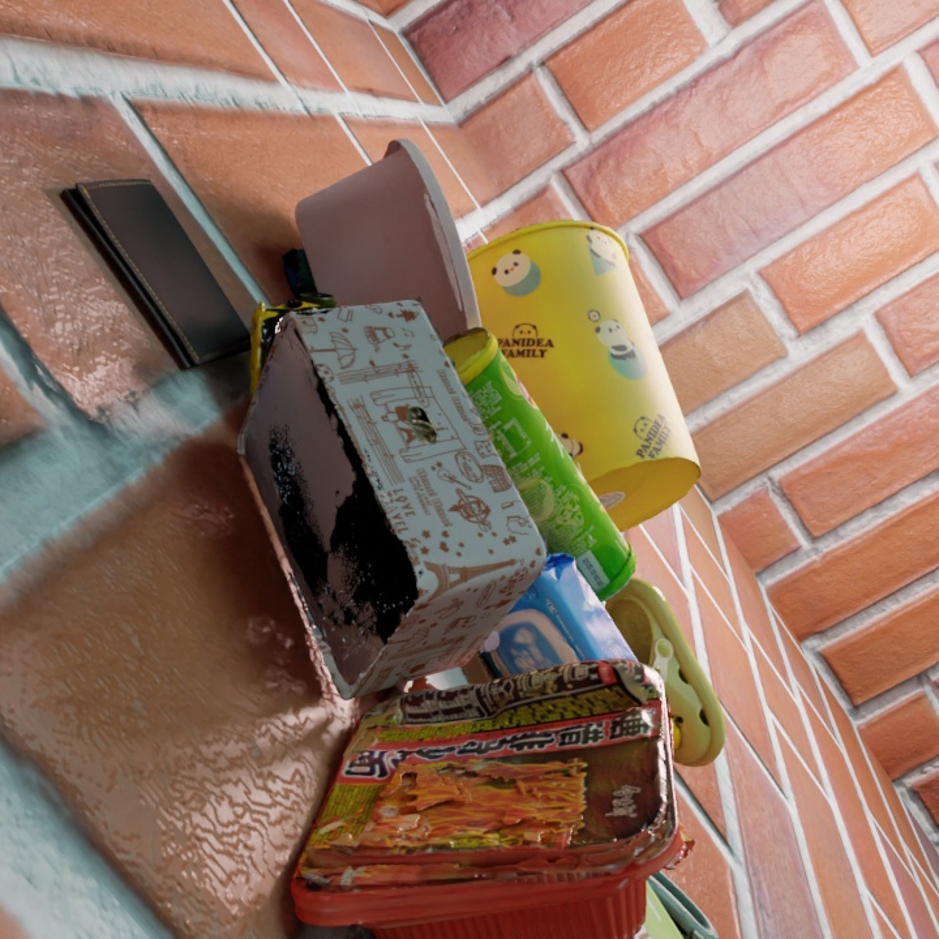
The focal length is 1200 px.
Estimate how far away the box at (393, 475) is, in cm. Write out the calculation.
Endpoints: (309, 309), (457, 666)
Actual size ≈ 22.2 cm
Size in pixels = √((457 - 309)² + (666 - 309)²) = 386 px
Distance = focal length × actual size / size in pixels = 1200 × 22.2 / 386 = 69.0 cm
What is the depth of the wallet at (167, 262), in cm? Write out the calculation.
Endpoints: (100, 180), (224, 357)
Actual size ≈ 13.0 cm
Size in pixels = √((224 - 100)² + (357 - 180)²) = 216 px
Distance = focal length × actual size / size in pixels = 1200 × 13.0 / 216 = 72.2 cm
